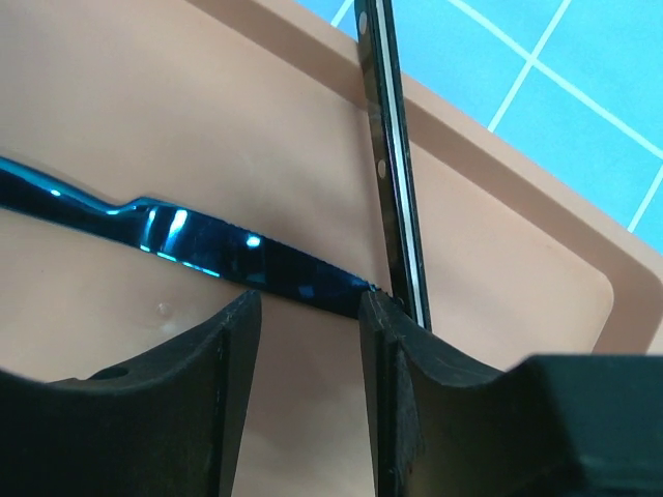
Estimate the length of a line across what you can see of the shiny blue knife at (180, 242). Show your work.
Physical size ≈ 1.9 cm
Endpoints: (174, 261), (191, 210)
Apparent size = √((191 - 174)² + (261 - 210)²) = 54 px
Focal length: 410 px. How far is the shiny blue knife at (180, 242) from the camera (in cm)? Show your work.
Depth = focal length × physical size / apparent size = 410 × 1.9 / 54 = 14.4 cm
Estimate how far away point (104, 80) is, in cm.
14.5
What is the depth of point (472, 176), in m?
0.16
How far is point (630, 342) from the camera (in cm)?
15.4
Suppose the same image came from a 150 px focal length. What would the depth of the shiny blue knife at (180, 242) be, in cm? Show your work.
Depth = focal length × physical size / apparent size = 150 × 1.9 / 54 = 5.3 cm
